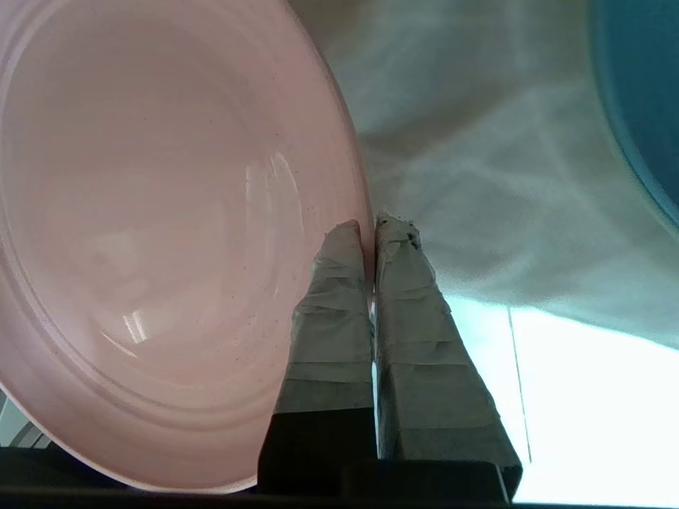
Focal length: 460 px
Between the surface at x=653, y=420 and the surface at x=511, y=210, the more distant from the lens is the surface at x=653, y=420.
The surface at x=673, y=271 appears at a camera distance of 167 mm.
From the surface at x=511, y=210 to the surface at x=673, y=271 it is 62 mm.
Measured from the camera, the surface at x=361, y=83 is 174 mm away.
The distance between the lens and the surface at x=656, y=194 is 162 mm.
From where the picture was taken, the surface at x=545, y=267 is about 180 mm away.
